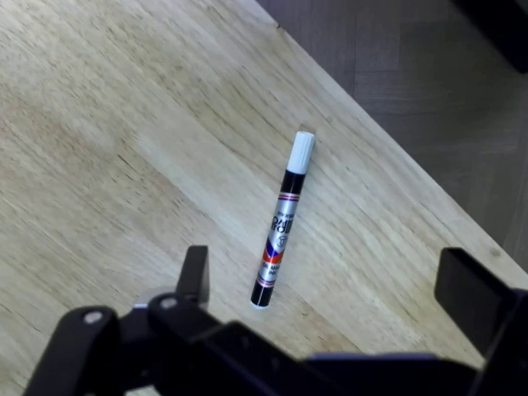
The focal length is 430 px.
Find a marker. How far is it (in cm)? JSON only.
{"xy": [280, 223], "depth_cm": 31.9}
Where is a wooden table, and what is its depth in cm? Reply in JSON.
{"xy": [63, 191], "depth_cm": 34.6}
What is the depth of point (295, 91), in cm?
30.0
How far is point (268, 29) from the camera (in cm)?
28.9
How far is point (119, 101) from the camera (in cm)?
31.7
